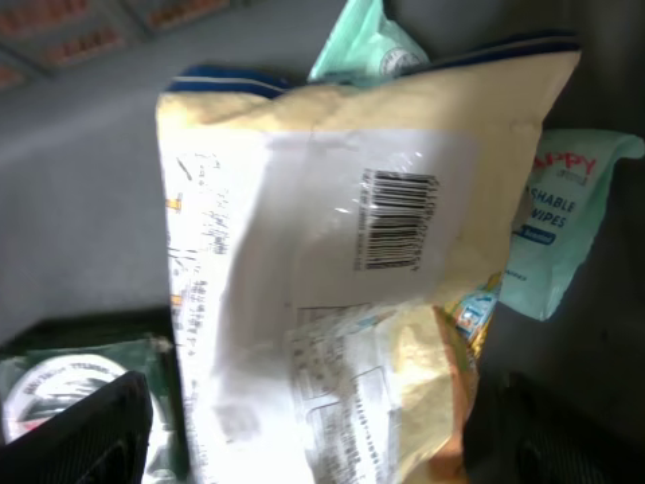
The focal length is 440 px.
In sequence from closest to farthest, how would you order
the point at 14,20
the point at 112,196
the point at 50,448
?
the point at 50,448 → the point at 14,20 → the point at 112,196

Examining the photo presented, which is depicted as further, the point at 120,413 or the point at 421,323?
the point at 421,323

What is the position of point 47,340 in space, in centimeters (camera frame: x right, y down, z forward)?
(-10.5, 3.8, 16.4)

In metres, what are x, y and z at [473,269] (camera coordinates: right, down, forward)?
(0.047, 0.009, 0.136)

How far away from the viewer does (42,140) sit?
165mm

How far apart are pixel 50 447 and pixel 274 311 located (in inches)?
2.63

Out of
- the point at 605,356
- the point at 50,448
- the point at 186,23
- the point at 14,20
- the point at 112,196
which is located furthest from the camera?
the point at 605,356

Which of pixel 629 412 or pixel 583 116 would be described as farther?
pixel 629 412

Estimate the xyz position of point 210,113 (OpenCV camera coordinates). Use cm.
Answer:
(-3.4, -3.9, 13.2)

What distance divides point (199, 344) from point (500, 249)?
9.7 centimetres

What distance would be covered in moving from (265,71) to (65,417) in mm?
136

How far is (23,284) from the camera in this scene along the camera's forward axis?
17.3 cm

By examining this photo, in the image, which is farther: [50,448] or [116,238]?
[116,238]

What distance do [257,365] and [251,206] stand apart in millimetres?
46

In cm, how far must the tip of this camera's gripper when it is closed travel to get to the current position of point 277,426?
4.3

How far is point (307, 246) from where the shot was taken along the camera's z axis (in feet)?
0.395

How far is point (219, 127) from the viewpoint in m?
0.125

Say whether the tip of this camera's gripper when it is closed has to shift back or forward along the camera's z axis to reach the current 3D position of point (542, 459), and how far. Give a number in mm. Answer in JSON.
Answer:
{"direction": "back", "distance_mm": 22}

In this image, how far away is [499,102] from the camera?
0.378 feet

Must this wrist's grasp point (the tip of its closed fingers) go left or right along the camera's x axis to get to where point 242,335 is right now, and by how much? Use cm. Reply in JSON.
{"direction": "left", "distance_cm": 2.1}

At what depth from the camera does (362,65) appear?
0.159 m

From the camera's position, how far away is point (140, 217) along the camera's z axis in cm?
17.2

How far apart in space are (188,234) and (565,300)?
0.160 meters

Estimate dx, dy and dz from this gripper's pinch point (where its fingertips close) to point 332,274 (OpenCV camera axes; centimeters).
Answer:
(0.4, -2.5, 2.7)

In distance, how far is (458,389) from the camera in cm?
15.0

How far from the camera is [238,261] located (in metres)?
0.124

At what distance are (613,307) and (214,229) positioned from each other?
0.576ft
